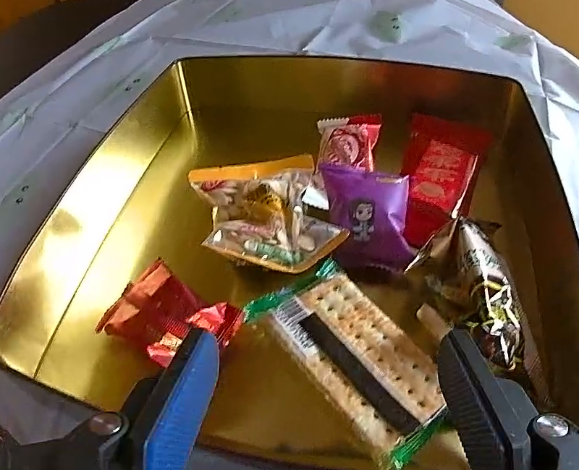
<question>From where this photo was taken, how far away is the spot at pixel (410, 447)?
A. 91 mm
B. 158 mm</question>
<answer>B.</answer>
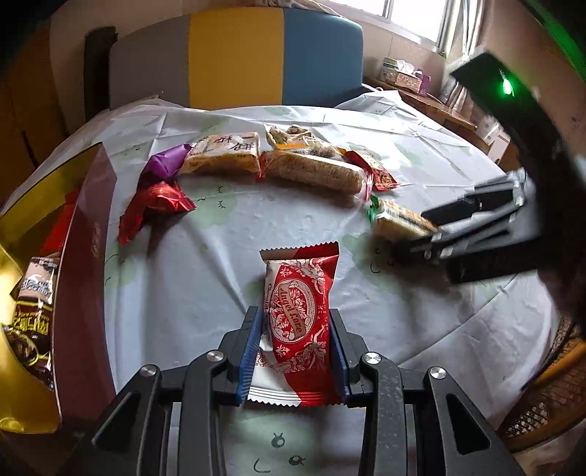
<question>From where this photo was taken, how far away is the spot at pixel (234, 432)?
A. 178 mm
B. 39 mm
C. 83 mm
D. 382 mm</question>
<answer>C.</answer>
